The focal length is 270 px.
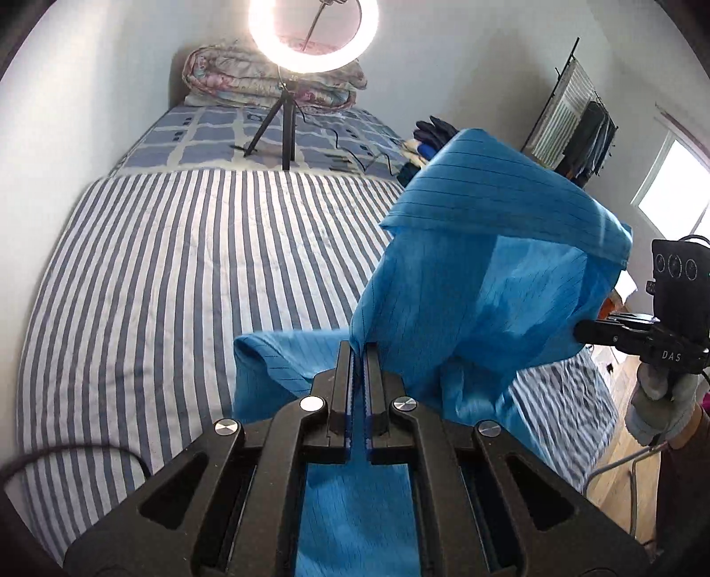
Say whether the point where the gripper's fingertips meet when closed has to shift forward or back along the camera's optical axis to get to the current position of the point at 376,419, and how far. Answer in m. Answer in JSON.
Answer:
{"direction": "back", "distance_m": 0.058}

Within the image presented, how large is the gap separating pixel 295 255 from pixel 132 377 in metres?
0.26

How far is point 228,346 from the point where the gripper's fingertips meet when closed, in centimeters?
17.9

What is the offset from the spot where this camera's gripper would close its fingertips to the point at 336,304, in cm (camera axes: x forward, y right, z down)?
(19.8, -2.3, -0.6)

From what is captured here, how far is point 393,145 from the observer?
3.288 feet

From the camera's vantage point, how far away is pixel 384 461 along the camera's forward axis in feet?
0.21

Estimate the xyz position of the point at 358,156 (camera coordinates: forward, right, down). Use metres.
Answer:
(0.752, 0.008, -0.364)

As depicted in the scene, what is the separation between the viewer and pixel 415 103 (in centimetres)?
151.1

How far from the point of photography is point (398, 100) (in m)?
1.48

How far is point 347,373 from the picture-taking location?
0.310 feet

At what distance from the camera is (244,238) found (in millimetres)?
358

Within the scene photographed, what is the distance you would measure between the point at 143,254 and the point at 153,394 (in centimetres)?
19.4

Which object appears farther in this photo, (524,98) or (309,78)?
(524,98)

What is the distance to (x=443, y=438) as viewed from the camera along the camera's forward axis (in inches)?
2.38

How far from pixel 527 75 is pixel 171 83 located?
237.0cm

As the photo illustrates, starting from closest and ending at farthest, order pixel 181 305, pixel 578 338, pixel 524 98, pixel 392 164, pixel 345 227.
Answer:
pixel 578 338, pixel 181 305, pixel 345 227, pixel 392 164, pixel 524 98

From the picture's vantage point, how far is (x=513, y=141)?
73.60 inches

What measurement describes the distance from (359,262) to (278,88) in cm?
93.1

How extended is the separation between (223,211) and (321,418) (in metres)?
0.40

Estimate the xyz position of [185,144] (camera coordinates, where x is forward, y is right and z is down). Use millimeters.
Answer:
(531, -428, -342)

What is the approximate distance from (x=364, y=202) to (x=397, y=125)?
141.3cm

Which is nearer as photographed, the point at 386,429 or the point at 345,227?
the point at 386,429

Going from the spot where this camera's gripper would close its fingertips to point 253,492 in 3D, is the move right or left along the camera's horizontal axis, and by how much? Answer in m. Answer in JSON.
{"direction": "left", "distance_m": 0.022}

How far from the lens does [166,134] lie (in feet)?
1.83

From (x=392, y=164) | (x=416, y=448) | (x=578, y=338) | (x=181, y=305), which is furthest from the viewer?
(x=392, y=164)

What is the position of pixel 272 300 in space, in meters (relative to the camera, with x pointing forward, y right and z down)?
(0.302, -0.095, 0.023)

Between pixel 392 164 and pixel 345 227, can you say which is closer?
pixel 345 227
